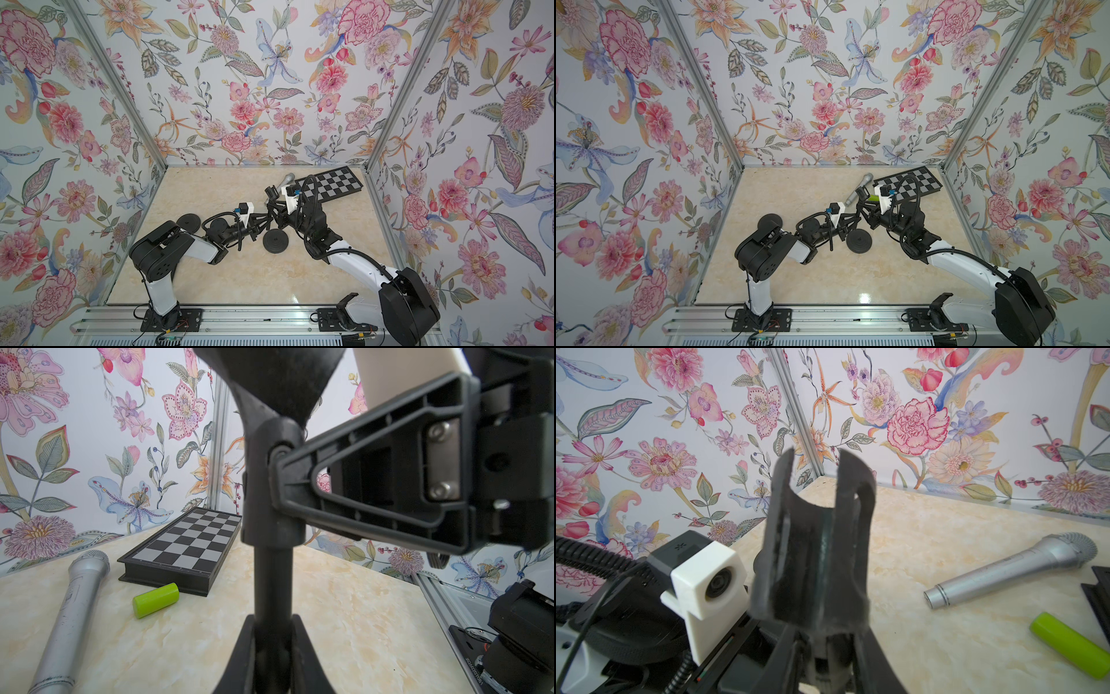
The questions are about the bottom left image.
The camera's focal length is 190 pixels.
Input: Jaw opening for the glossy lime-green cylinder seen at (155, 599)? Tell me briefly.
Output: It's about 1.2 inches across.
Input: Which one is farther, camera-wise: the chessboard seen at (192, 546) or the glossy lime-green cylinder seen at (155, 599)? Tell me briefly.
Output: The chessboard.
